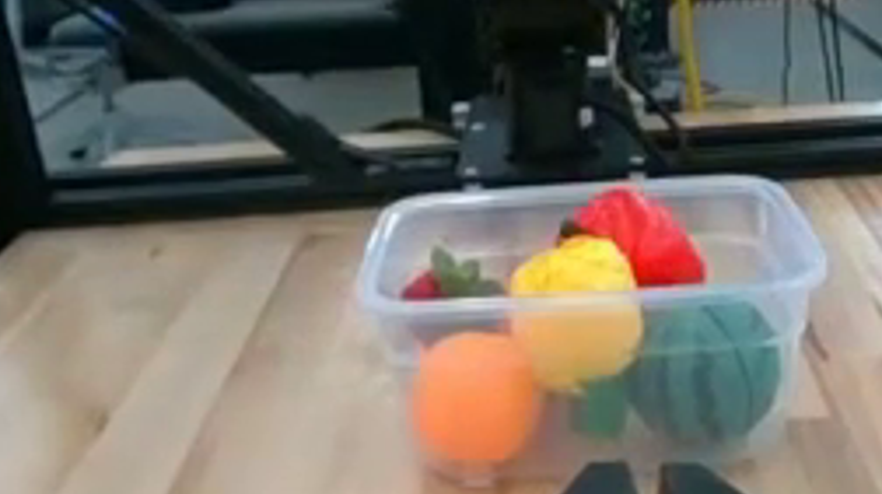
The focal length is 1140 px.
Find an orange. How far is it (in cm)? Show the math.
Pixel: (477, 397)
Opposite edges: (414, 399), (540, 399)
Span in the image = 540 - 414 = 126 px
Physical span: about 4.7 cm
Distance = focal length * physical span / span in the image = 1140 * 4.7 / 126 = 42.5 cm
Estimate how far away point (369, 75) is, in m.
1.198
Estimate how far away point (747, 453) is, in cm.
44.7
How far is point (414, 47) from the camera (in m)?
1.134
